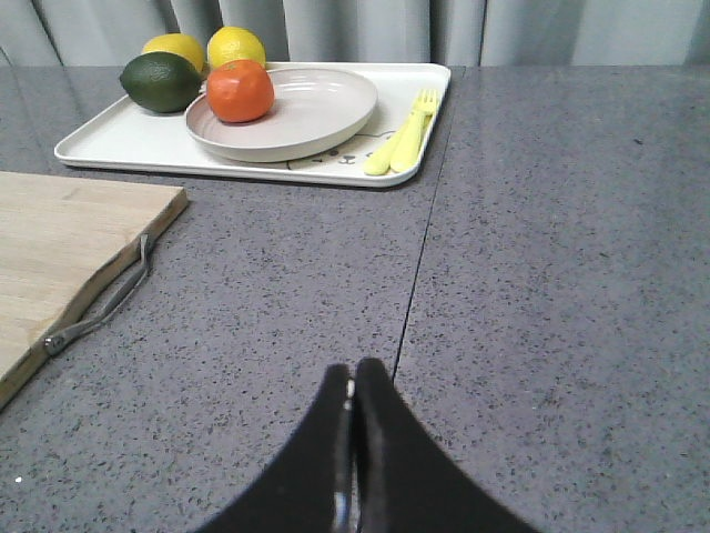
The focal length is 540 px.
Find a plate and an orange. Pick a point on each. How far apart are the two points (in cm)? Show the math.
Plate: at (322, 106), depth: about 61.4 cm
Orange: at (240, 88), depth: about 55.9 cm
Difference across the image: about 8.1 cm
Depth difference = 61.4 - 55.9 = 5.5 cm
Distance = sqrt(difference across the image^2 + depth difference^2) = sqrt(8.1^2 + 5.5^2) = 9.8 cm
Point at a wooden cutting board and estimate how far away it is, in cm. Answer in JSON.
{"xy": [70, 230], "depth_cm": 43.5}
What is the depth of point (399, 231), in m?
0.426
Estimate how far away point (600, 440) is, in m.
0.275
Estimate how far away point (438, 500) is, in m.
0.066
